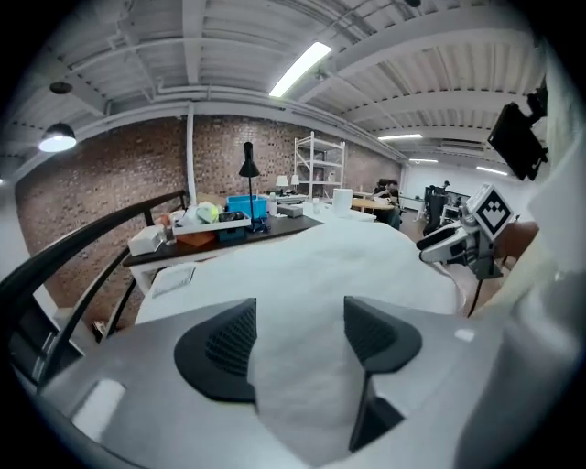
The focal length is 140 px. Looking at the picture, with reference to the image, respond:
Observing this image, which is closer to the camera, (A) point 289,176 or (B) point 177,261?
(B) point 177,261

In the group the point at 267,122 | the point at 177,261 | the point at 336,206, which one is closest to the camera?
the point at 177,261

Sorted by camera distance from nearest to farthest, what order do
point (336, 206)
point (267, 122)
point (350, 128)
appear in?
1. point (336, 206)
2. point (267, 122)
3. point (350, 128)

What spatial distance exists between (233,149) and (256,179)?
0.743 meters

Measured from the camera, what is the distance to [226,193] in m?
2.515

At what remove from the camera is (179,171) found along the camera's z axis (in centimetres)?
195.4

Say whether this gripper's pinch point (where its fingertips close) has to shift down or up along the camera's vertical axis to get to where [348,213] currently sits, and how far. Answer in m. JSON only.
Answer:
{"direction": "up", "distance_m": 0.207}

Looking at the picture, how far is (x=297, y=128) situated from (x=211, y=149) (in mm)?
1933

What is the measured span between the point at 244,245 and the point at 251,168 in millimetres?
458

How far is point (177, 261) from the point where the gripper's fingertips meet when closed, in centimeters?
74.7

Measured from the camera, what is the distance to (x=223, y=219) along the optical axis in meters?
0.660

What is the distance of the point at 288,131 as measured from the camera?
2734 mm

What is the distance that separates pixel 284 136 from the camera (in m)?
2.724

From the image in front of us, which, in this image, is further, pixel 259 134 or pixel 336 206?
pixel 259 134

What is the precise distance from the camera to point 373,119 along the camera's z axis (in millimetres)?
3004

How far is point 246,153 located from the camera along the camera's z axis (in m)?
0.643

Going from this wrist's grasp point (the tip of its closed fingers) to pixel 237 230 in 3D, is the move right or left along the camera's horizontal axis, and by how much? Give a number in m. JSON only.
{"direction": "left", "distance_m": 0.319}

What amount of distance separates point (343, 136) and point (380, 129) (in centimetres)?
157.3

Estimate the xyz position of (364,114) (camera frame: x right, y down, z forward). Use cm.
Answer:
(162.1, -283.6, 253.7)

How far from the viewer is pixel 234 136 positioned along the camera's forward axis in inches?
88.31

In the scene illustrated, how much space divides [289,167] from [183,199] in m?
2.303

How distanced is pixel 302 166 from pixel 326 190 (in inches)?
40.05

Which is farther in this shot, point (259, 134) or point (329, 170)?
point (329, 170)

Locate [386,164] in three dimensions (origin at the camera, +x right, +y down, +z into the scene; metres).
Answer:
(3.805, -2.875, 4.966)

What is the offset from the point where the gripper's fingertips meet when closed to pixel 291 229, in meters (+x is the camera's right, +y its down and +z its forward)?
(-0.043, -0.069, 0.747)

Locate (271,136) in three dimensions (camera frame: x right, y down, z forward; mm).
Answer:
(-551, -2029, 2598)

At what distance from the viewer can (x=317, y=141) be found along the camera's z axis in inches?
96.36
